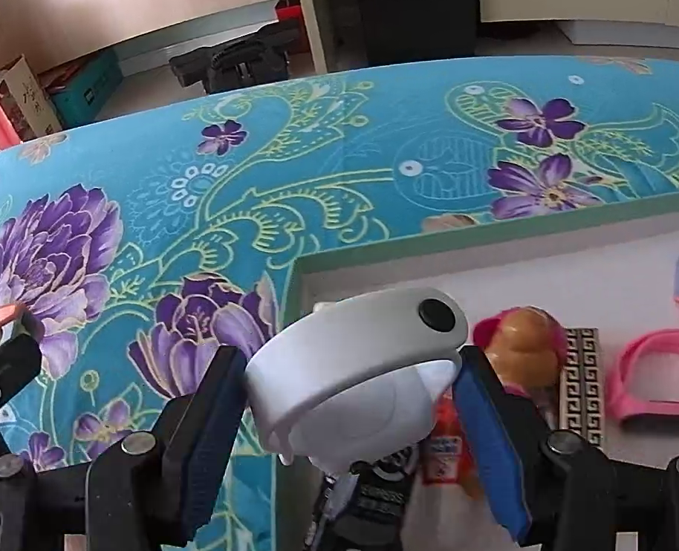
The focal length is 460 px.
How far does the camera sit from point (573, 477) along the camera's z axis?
6.7cm

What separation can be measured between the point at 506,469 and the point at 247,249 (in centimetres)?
22.7

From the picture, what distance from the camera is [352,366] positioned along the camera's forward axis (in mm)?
95

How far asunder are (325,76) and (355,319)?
0.34 meters

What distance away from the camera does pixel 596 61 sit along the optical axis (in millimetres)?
331

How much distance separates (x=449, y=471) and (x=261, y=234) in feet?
0.60

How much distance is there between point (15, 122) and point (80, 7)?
46.3 centimetres

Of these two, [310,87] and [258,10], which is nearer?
[310,87]

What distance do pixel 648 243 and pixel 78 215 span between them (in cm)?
41.5

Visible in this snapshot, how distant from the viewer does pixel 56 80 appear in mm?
1286

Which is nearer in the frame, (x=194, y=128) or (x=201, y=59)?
(x=194, y=128)

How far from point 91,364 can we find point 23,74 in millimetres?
1389

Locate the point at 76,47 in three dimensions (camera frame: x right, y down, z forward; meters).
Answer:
(-0.964, -0.805, 1.296)

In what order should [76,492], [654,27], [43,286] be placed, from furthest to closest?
[654,27]
[43,286]
[76,492]

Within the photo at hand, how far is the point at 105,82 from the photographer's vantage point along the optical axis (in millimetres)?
1469

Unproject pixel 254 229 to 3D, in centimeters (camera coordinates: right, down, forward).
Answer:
(-5.4, -2.9, 28.6)

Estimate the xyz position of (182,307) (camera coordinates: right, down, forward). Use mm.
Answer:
(-94, 20, 262)

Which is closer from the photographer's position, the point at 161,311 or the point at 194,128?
the point at 161,311

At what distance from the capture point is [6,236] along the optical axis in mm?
341

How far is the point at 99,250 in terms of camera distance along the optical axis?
30.5 centimetres

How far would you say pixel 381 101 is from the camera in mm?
341

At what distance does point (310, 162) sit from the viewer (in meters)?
0.31

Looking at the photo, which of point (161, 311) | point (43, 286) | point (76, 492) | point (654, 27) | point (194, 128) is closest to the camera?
point (76, 492)
